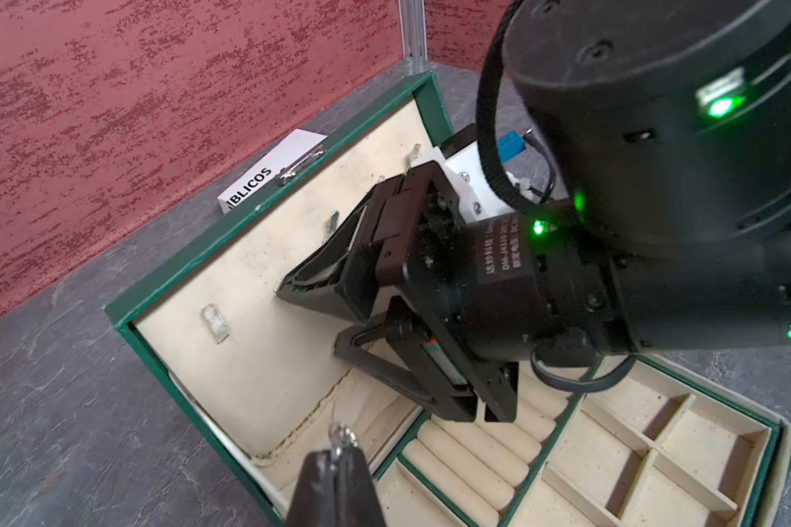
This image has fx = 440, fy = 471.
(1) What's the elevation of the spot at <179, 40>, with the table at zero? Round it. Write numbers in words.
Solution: Eighteen centimetres.
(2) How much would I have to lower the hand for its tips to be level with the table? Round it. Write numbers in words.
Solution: Twenty-four centimetres.
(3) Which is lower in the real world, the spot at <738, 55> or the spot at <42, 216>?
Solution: The spot at <42, 216>.
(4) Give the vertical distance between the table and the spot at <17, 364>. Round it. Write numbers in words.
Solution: Zero centimetres.
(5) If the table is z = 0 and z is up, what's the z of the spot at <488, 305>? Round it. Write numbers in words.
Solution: Twenty centimetres.
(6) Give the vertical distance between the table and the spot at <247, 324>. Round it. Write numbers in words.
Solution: Fifteen centimetres.
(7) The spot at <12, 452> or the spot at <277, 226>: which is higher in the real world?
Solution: The spot at <277, 226>.
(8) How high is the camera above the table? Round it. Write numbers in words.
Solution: Thirty-four centimetres.
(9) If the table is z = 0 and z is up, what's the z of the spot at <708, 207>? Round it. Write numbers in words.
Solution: Twenty-seven centimetres.
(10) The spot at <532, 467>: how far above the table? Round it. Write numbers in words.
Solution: Five centimetres.
